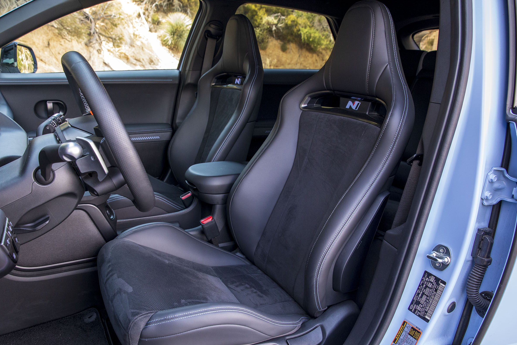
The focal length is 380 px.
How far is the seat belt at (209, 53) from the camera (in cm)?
250.4
